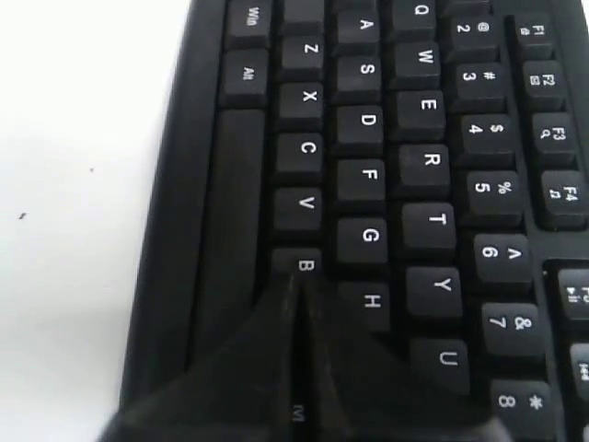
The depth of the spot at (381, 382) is 6.6 centimetres.
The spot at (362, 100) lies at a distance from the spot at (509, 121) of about 4.5 centimetres.
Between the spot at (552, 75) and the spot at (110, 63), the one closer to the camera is the spot at (552, 75).
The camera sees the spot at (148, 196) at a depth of 16.3 centimetres.
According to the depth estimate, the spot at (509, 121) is 14.0 centimetres from the camera.
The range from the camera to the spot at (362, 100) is 15.0 centimetres.
